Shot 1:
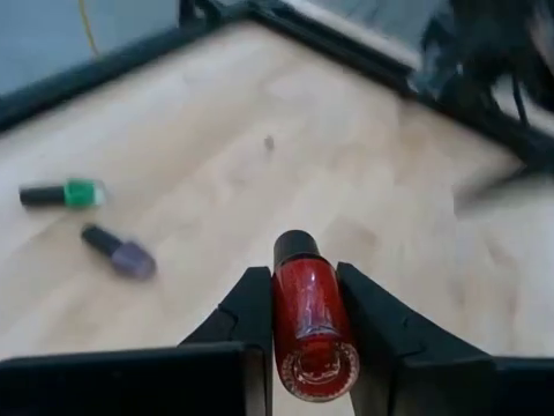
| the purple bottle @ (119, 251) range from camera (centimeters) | 28 |
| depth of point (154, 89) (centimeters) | 44 |
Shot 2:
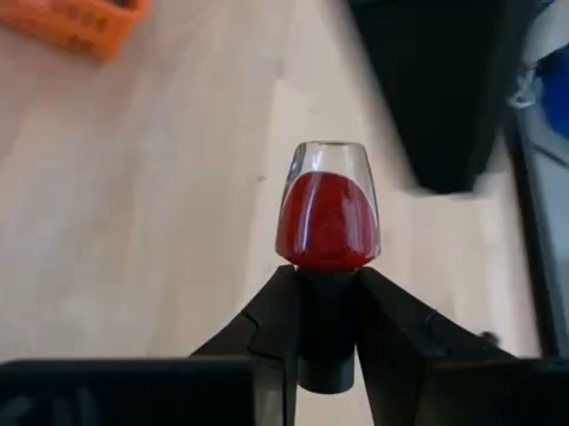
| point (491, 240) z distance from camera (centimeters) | 37 |
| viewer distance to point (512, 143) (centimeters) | 44 |
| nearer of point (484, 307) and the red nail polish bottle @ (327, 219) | red nail polish bottle @ (327, 219) |
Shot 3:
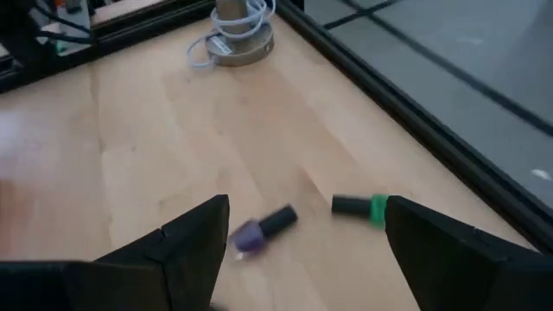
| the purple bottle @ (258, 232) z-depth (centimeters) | 22 |
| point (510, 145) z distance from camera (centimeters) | 120 |
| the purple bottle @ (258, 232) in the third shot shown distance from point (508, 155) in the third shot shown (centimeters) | 137 |
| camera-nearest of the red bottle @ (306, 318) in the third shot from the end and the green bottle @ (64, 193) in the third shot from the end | red bottle |
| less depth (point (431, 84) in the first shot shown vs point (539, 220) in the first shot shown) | point (539, 220) in the first shot shown |
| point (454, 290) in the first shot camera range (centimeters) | 35 |
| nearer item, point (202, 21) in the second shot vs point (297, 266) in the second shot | point (297, 266) in the second shot |
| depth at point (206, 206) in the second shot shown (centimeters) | 24 |
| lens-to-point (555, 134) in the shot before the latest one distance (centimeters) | 244 |
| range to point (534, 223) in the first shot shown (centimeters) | 44 |
